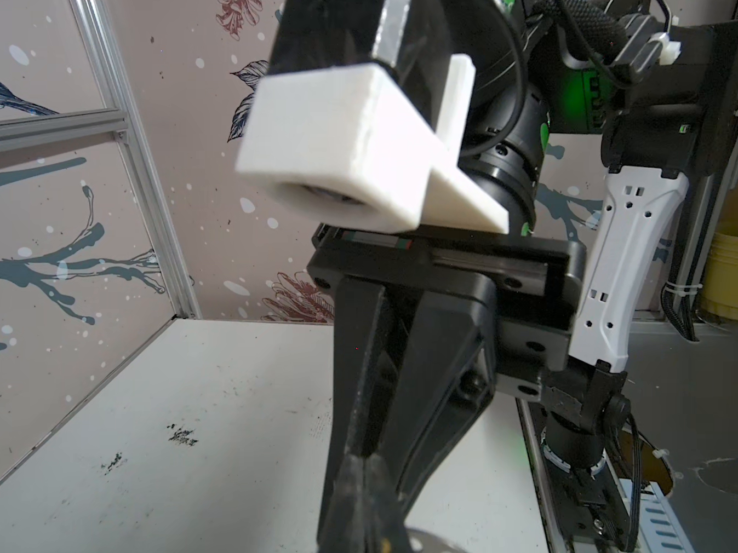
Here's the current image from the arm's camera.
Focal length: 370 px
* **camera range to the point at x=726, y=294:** 24.6 in
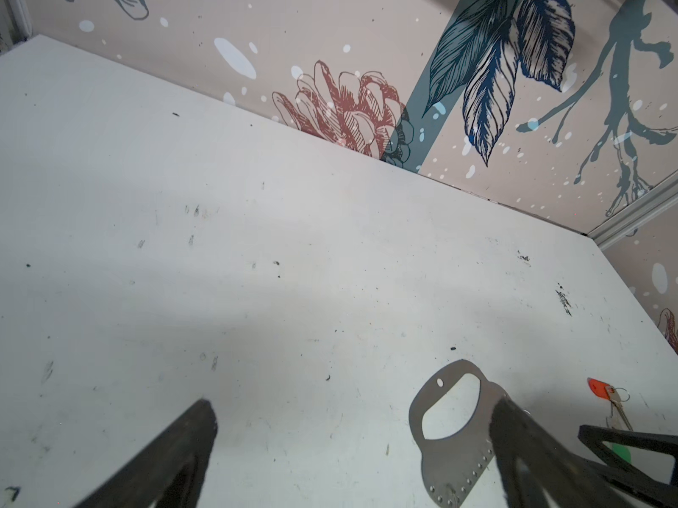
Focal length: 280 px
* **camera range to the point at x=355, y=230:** 15.3 in
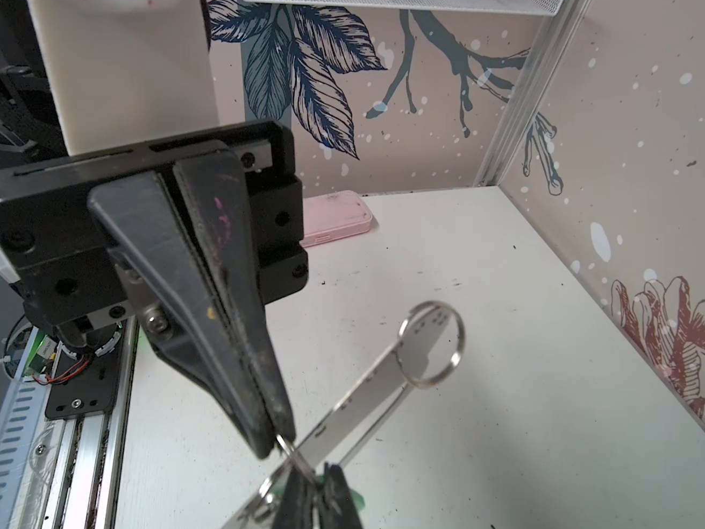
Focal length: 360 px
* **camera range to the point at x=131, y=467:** 14.4 in
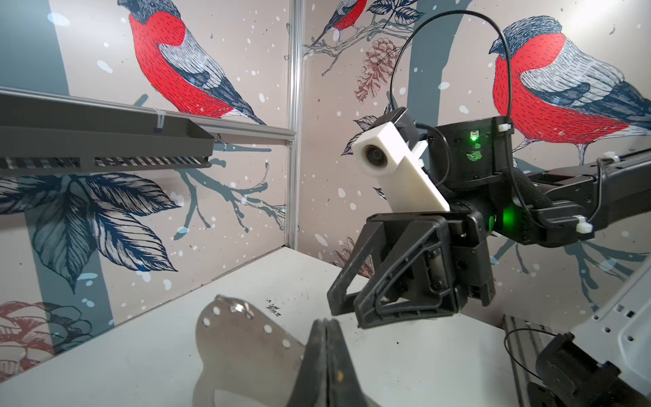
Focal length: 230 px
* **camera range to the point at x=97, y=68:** 17.3 in
